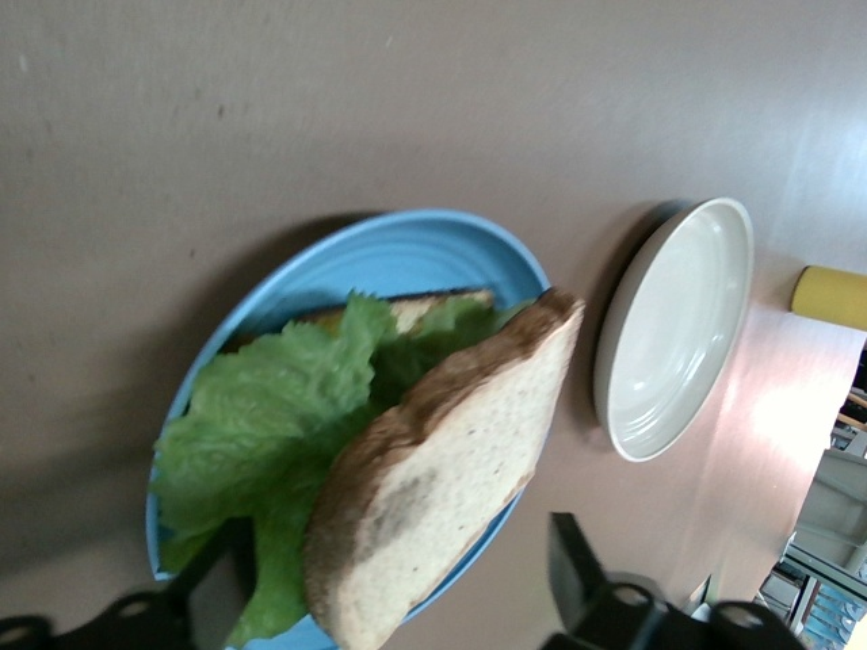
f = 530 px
To line the gripper up with the bread slice at x=420, y=484, it should move 0.5 centimetres to the right and 1.6 centimetres up.
Seen from the hand camera, aiming at the blue plate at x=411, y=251 calls for a shift up.
The blue plate appears at a camera distance of 20.8 centimetres.
